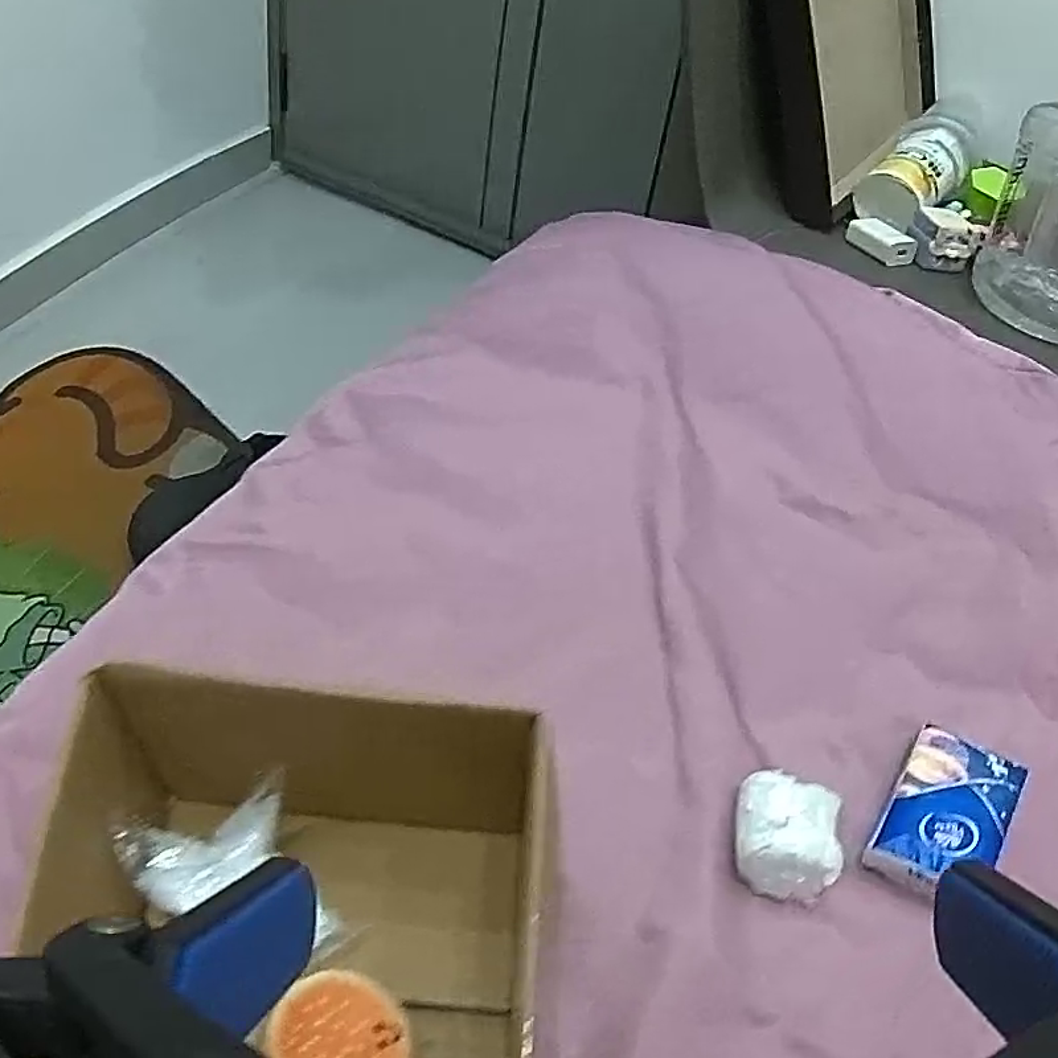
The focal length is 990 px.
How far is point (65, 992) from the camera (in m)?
0.078
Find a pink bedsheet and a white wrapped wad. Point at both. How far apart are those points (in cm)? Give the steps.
Pink bedsheet: pixel (770, 491), depth ≈ 48.5 cm
White wrapped wad: pixel (787, 835), depth ≈ 34.9 cm
Offset across the image ≈ 14.5 cm
Depth offset = 48.5 - 34.9 = 13.6 cm
Distance = √(offset across the image² + depth offset²) = √(14.5² + 13.6²) = 19.9 cm
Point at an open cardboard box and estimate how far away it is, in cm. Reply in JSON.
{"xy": [426, 730], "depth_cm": 30.0}
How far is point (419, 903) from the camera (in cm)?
33.9
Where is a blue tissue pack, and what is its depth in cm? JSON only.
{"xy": [944, 820], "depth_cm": 37.6}
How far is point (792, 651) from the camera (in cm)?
43.3
